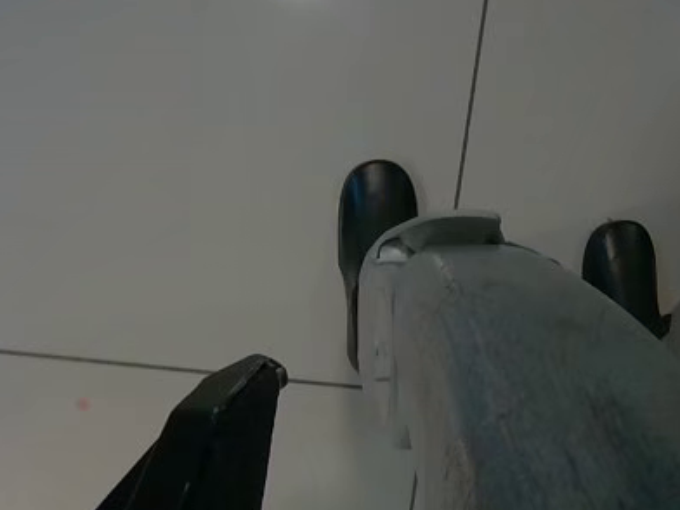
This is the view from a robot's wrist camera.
- What is the distance between the point at (245, 158) and the point at (306, 351), measured point to point? (Unit: mm) Answer in JSON.
- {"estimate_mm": 170}
- What's the distance from my viewpoint to the point at (129, 264)? (Unit: mm) Answer in JSON.
- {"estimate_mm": 606}
- Estimate the real-world distance between the point at (266, 174) and the point at (228, 304). (Unit: mm) Answer in JSON.
- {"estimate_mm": 114}
- Between the point at (129, 264) and the point at (307, 332), how far is it? (Unit: mm) Answer in JSON.
- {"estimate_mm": 157}
- the point at (91, 370) further than 440 millimeters from cam
Answer in JSON.
- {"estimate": true}
